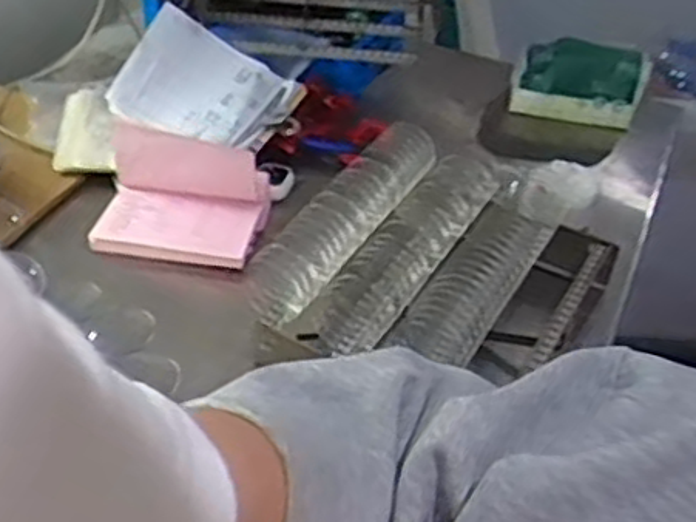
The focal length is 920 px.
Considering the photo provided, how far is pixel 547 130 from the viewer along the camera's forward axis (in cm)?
132.6

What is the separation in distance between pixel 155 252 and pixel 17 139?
27.3cm

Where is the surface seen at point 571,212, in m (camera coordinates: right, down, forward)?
(0.262, -0.057, 1.096)

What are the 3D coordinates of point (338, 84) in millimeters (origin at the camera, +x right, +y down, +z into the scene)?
(-13, -242, 1263)

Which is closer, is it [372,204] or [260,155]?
[372,204]

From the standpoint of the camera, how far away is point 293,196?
1.16m

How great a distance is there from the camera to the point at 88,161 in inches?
43.29

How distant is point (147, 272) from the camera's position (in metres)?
1.01

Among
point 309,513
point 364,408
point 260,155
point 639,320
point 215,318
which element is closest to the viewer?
point 309,513

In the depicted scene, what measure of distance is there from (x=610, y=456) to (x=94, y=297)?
770 mm

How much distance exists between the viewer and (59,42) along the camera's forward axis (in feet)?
4.66

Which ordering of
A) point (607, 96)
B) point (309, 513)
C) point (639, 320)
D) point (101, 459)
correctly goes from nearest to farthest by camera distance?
point (101, 459), point (309, 513), point (607, 96), point (639, 320)

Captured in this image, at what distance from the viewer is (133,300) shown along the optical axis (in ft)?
3.18

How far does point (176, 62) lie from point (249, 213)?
0.25 meters

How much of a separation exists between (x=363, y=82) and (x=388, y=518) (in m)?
1.02

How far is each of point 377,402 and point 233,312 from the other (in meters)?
0.64

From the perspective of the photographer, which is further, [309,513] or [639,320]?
[639,320]

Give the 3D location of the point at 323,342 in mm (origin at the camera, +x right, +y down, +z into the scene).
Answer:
(-23, 76, 860)

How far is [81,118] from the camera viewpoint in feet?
3.80

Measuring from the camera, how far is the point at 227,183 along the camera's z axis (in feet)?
3.47

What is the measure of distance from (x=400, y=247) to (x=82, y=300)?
0.34m

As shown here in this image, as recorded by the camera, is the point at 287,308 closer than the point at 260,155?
Yes

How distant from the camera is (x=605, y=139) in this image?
53.10 inches
